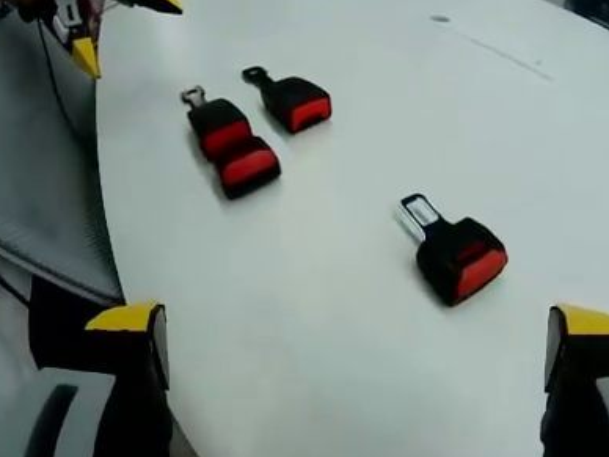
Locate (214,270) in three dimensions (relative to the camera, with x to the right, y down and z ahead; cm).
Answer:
(-6.7, 3.3, 24.1)

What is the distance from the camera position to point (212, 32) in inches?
21.54

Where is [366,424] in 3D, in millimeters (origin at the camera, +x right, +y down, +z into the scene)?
(32, 117, 170)

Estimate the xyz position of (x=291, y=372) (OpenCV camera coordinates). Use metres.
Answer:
(-0.010, 0.090, 0.194)

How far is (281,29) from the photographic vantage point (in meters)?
0.528

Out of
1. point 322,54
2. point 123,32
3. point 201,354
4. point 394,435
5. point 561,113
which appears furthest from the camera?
point 123,32

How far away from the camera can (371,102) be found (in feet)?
1.205

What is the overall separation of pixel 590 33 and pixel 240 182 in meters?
1.056

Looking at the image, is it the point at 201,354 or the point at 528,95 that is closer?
the point at 201,354

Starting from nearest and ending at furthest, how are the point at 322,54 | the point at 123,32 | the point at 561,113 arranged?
the point at 561,113
the point at 322,54
the point at 123,32

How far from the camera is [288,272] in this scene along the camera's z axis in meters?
0.238

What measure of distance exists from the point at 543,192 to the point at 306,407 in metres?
0.282

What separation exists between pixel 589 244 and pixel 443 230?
15.7 centimetres

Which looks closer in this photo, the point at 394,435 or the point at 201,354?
the point at 394,435

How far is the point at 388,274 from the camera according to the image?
0.757ft

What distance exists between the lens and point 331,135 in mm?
331

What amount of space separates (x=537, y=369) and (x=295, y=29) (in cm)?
60.9

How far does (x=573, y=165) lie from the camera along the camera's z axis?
0.928 feet

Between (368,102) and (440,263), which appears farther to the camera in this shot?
(368,102)

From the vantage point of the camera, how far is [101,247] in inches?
10.36

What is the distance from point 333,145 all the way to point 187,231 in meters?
0.162

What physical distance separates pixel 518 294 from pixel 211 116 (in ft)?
1.018

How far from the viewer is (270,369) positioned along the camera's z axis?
19.5 centimetres
